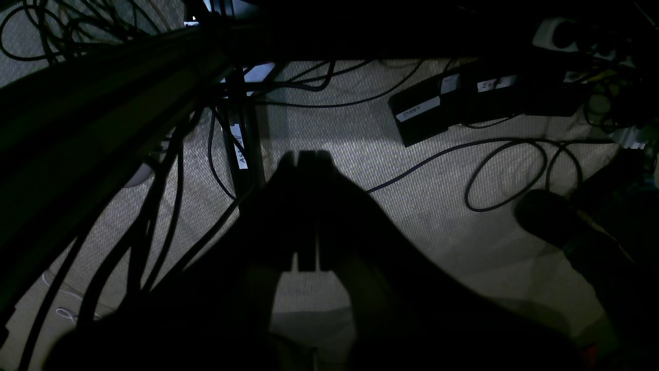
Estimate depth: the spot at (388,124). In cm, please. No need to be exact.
63 centimeters
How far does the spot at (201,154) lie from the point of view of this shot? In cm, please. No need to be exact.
64 centimeters
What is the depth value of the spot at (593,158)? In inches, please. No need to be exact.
27 inches
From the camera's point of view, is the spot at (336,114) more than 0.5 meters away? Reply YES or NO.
YES
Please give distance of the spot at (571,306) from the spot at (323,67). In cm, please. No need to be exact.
121 centimeters
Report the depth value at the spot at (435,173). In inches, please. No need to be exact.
28 inches
